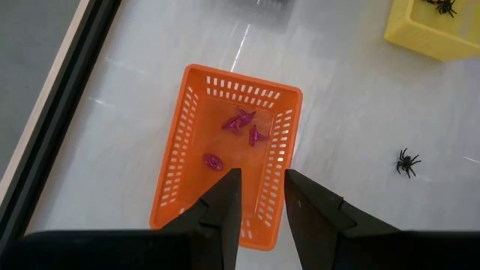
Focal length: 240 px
Does the hand's line of travel pass the orange basket seen at [232, 150] at a distance of 3 centimetres or less? True or false?
=> False
